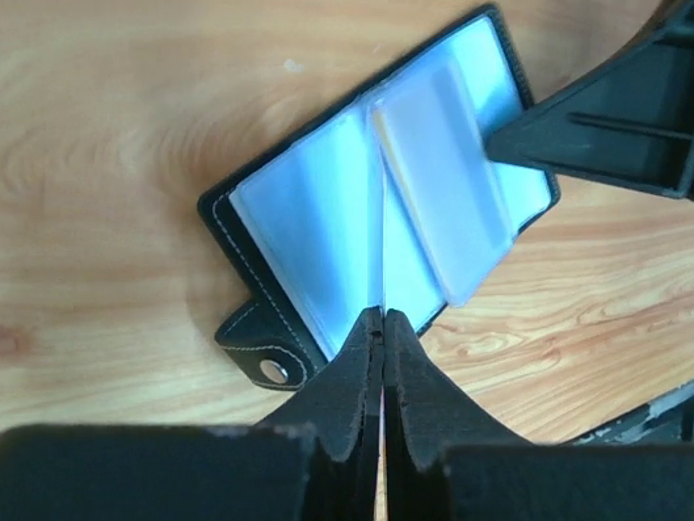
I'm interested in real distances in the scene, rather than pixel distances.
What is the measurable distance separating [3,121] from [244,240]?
0.08 meters

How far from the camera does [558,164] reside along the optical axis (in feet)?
0.77

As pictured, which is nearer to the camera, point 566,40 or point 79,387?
point 79,387

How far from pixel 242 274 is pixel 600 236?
0.22m

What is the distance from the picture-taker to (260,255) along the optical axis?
20.0 centimetres

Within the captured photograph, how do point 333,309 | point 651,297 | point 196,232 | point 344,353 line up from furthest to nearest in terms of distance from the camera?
point 651,297 → point 333,309 → point 196,232 → point 344,353

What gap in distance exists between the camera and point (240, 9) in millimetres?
189

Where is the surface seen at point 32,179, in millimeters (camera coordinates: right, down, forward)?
(-88, -23, 165)

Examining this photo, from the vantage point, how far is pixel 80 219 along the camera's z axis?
0.17 meters

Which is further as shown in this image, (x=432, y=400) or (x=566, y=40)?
(x=566, y=40)

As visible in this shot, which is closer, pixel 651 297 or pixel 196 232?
pixel 196 232

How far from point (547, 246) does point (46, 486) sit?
290 mm

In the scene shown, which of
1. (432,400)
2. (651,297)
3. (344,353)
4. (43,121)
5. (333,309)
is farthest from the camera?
(651,297)

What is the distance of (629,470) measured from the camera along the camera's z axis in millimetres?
31

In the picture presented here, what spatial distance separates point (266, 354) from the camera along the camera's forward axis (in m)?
0.21

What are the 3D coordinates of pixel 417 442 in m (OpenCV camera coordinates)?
(0.009, 0.022, 0.069)

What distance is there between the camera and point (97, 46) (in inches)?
6.64

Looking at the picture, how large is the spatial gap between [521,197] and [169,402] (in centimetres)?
17.8

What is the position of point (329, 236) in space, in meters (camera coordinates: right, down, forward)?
(-0.006, -0.009, 0.213)

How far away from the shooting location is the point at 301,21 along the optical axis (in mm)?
202

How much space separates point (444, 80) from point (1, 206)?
162mm

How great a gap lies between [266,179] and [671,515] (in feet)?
0.59

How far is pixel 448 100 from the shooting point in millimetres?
233
